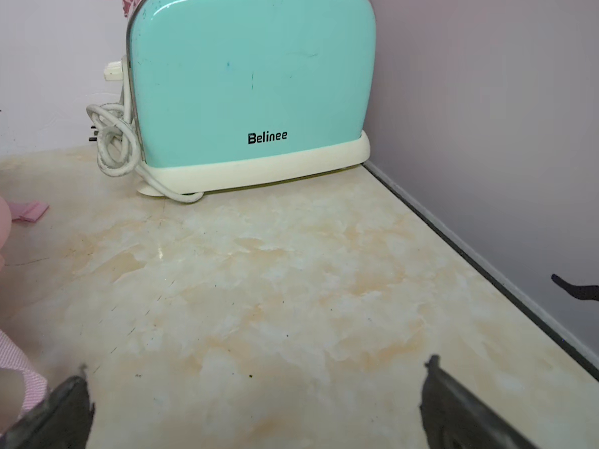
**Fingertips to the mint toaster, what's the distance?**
0.281 metres

